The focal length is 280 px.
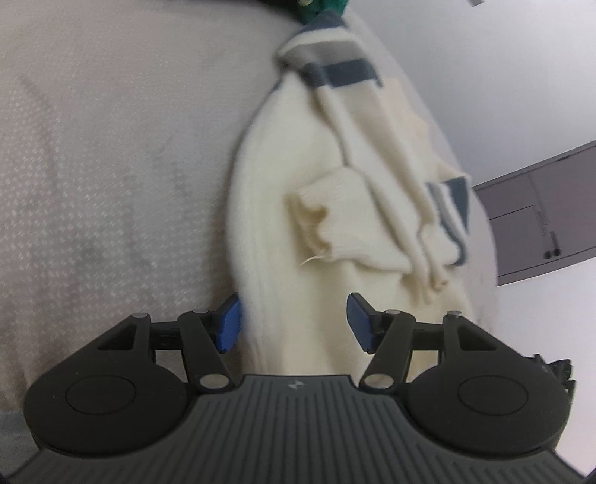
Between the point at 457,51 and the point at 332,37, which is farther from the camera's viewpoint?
the point at 457,51

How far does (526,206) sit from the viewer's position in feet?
4.67

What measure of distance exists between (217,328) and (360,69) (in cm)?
34.2

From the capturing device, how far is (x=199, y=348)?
0.07 metres

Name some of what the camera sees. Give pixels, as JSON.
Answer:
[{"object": "cream knit sweater", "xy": [283, 209]}, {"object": "ribbed cuff", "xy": [316, 223]}, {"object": "pale textured bed cover", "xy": [112, 149]}, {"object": "grey cabinet", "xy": [539, 212]}]

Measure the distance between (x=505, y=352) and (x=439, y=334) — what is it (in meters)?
0.03

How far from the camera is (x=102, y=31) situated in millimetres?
147

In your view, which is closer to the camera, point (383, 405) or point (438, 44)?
point (383, 405)

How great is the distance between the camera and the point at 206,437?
0.138ft

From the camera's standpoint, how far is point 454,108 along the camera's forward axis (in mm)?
1469

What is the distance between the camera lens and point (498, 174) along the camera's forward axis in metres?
1.71

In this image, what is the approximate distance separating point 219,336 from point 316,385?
51 millimetres

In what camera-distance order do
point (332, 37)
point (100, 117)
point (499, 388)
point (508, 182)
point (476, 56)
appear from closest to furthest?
point (499, 388), point (100, 117), point (332, 37), point (476, 56), point (508, 182)

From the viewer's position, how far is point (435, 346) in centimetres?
8.7

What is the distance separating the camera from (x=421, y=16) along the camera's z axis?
3.581 feet

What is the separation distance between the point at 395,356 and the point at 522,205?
2133 mm

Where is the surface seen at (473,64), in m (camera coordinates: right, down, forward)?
(1.100, -1.028, 1.180)

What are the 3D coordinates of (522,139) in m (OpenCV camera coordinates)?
(1.644, -0.681, 1.393)
